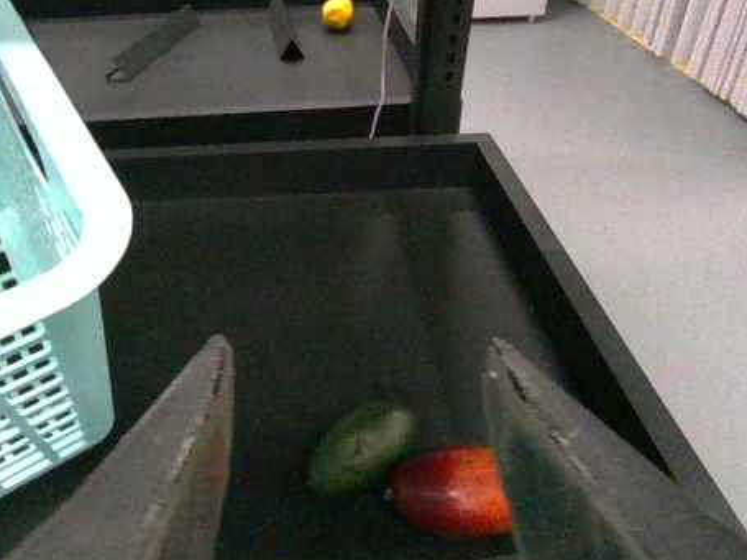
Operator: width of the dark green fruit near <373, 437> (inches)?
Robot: 2.1 inches
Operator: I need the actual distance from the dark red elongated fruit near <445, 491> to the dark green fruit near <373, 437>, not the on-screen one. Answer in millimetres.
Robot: 69 millimetres
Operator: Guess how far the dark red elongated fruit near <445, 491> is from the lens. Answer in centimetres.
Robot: 46.2 centimetres
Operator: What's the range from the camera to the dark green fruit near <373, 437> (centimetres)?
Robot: 50.6 centimetres
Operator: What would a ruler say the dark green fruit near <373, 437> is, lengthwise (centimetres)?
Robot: 9.1 centimetres
